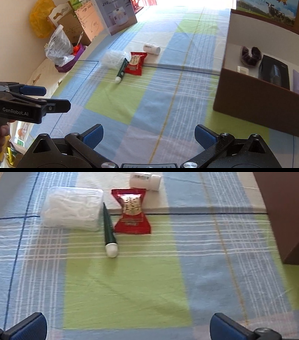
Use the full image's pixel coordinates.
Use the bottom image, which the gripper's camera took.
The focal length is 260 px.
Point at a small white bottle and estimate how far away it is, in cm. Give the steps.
Pixel: (145, 180)
Opposite edges: (129, 178), (160, 183)
Apparent size = sqrt((160 - 129)^2 + (183 - 178)^2) = 31 px
Real size ≈ 4.7 cm
Distance = focal length * real size / apparent size = 260 * 4.7 / 31 = 39.4 cm
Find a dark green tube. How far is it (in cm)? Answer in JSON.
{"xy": [109, 230], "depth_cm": 33.8}
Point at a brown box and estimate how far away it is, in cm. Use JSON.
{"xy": [290, 195], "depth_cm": 30.6}
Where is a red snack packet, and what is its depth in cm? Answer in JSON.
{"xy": [132, 211], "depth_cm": 34.6}
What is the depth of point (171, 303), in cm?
29.5
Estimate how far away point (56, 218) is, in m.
0.340
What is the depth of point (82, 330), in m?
0.274
